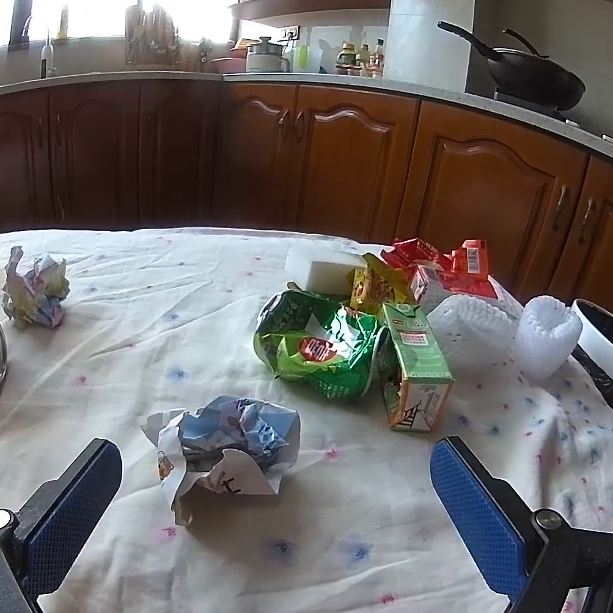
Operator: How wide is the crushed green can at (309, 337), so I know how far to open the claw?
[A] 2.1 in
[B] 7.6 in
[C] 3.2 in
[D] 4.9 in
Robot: C
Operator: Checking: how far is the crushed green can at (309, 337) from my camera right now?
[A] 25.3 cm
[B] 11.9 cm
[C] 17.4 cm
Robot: A
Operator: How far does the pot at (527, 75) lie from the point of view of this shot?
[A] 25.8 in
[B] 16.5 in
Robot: A
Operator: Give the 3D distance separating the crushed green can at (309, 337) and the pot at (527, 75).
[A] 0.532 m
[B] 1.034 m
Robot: B
